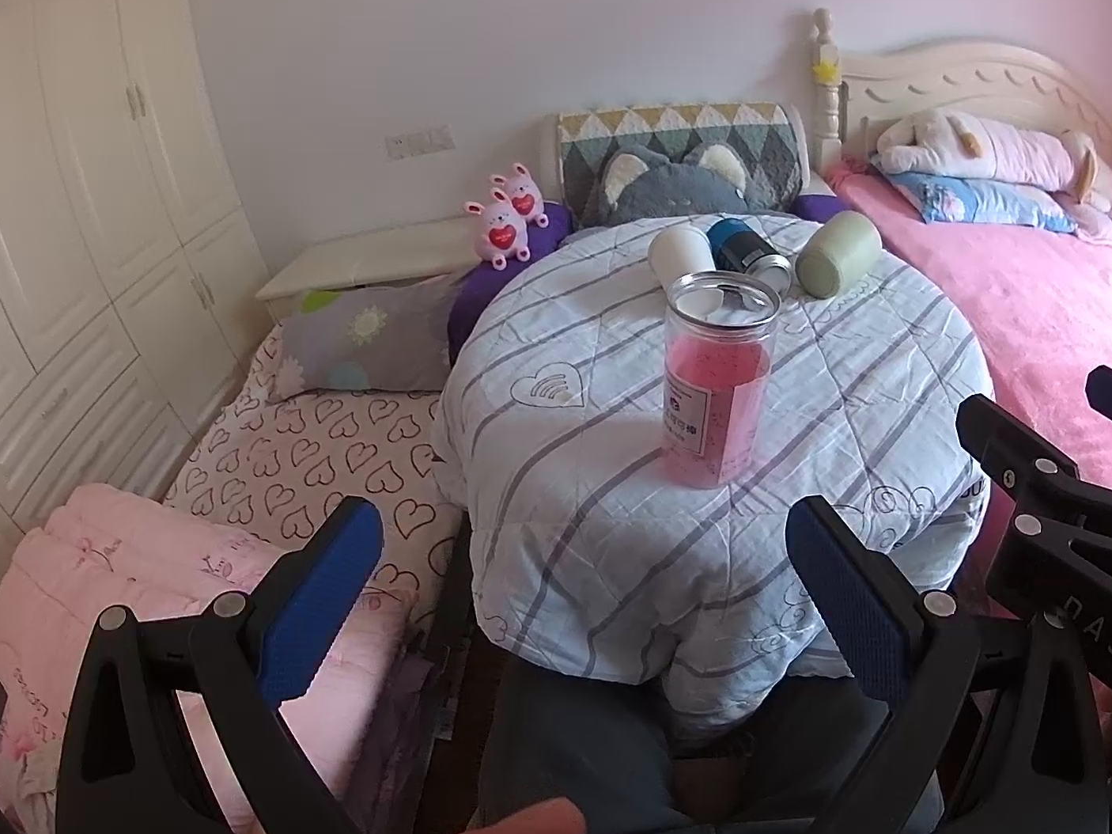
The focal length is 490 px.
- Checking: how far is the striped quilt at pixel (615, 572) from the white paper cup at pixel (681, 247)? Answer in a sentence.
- The estimated distance from the white paper cup at pixel (681, 247) to the striped quilt at pixel (615, 572) is 32.7cm.
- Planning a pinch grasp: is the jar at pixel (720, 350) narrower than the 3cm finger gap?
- No
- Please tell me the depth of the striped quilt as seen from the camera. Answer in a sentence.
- The camera is separated from the striped quilt by 32.8cm.
